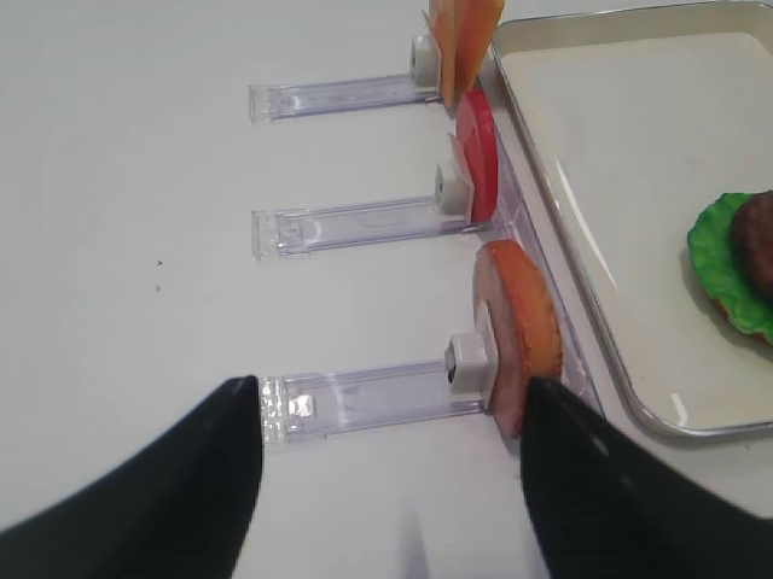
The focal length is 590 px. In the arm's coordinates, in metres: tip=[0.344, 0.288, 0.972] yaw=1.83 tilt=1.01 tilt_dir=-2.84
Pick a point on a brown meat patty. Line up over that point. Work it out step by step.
Brown meat patty: pixel (753, 222)
Spot straight below the gripper: (412, 571)
Offset right in the picture ≈ 0.194 m
Offset up in the picture ≈ 0.162 m
Picture right, in the arm's axes = (cos(yaw), sin(yaw)) = (cos(1.83), sin(1.83)) = (-0.256, 0.967)
Picture up, in the arm's axes = (-sin(yaw), cos(yaw)) = (-0.967, -0.256)
Move = offset right · picture right + offset up · picture up = 0.194 · (-0.256, 0.967) + 0.162 · (-0.967, -0.256) = (-0.206, 0.146) m
New position = tip + move = (0.344, 0.288) + (-0.206, 0.146) = (0.138, 0.434) m
Length of the move = √((-0.206)² + 0.146²) = 0.252 m
Lined up already (within 0.02 m)? 0.252 ≥ 0.02, so no
